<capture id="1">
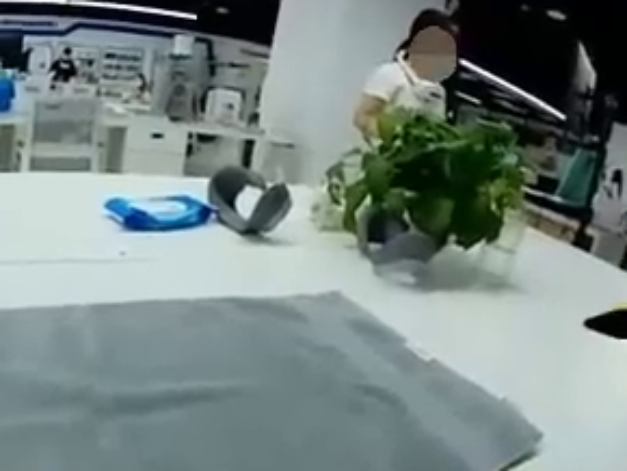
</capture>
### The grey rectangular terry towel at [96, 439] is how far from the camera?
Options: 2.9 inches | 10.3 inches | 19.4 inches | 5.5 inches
10.3 inches

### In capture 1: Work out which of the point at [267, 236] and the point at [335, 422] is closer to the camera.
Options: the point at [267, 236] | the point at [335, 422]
the point at [335, 422]

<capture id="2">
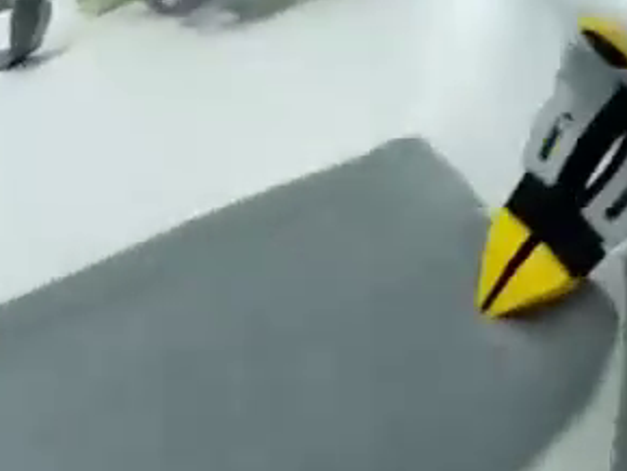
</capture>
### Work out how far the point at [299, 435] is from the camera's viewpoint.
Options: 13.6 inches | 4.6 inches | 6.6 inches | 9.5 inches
6.6 inches

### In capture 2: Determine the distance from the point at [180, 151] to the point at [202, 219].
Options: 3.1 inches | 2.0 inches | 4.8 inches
3.1 inches

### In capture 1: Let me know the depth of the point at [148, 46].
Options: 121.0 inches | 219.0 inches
219.0 inches

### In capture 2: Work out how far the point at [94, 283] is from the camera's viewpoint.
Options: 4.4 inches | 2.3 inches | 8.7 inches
8.7 inches

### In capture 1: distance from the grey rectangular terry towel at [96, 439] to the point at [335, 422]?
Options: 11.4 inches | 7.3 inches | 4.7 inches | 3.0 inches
7.3 inches

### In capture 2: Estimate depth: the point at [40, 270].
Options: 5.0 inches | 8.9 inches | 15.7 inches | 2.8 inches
8.9 inches

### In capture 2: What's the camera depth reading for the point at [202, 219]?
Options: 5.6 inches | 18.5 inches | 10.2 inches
10.2 inches

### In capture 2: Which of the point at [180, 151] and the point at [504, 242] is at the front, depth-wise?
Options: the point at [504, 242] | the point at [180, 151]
the point at [504, 242]

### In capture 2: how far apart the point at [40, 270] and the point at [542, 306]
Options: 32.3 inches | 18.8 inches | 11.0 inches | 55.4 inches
11.0 inches

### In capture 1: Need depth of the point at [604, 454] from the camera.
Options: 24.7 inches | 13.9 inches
13.9 inches

